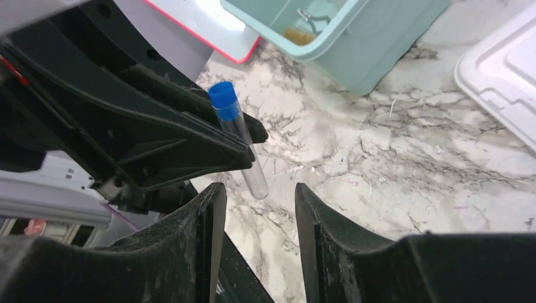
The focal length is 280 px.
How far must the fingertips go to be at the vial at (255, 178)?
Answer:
2.1 cm
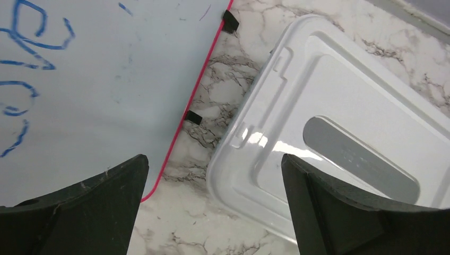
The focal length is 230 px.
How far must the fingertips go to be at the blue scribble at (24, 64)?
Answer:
15.7 cm
